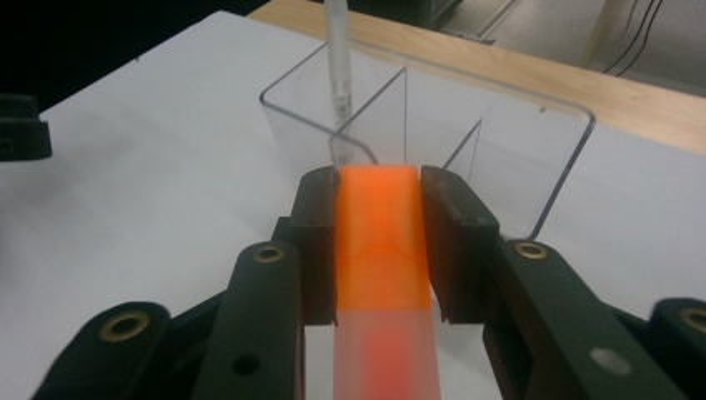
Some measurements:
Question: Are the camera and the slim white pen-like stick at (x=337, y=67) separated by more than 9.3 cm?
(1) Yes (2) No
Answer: (1) Yes

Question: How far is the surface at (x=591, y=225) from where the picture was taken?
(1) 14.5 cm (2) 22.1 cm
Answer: (2) 22.1 cm

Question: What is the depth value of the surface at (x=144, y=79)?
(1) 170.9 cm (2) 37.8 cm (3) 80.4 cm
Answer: (2) 37.8 cm

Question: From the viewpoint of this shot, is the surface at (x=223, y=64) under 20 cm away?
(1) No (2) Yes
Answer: (1) No

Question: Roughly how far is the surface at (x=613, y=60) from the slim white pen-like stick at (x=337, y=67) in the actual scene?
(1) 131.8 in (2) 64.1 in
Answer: (2) 64.1 in

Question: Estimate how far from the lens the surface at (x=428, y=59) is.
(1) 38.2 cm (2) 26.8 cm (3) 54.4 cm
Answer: (1) 38.2 cm

